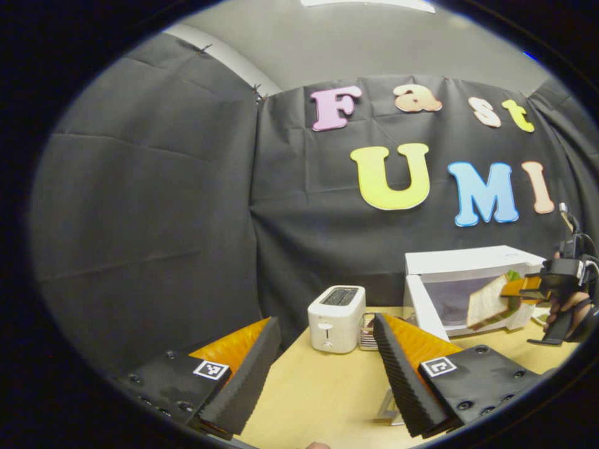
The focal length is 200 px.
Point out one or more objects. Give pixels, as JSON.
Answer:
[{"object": "sandwich", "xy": [487, 303]}]

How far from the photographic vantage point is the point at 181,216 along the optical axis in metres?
0.62

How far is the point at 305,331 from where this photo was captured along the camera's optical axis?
23.98 inches

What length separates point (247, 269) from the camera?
0.85 meters

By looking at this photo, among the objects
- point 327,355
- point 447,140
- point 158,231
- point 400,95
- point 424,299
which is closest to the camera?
point 424,299

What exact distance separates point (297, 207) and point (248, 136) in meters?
0.54

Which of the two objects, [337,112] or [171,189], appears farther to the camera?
[337,112]

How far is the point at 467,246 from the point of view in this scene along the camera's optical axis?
62.8 centimetres

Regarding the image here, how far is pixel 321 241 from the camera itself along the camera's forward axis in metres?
0.85

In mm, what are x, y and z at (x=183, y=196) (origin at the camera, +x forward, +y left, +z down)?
(630, 424, -116)

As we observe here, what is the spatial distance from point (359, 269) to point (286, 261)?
1.120 ft

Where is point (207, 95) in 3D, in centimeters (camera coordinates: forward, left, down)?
(70.8, 48.1, -71.9)

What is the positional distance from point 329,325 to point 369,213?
532mm

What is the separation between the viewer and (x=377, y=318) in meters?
0.13

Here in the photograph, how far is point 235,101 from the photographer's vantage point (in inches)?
34.77

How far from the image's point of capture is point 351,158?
0.84 meters

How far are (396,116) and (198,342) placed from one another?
1416 millimetres

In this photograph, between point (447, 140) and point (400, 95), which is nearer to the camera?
point (447, 140)
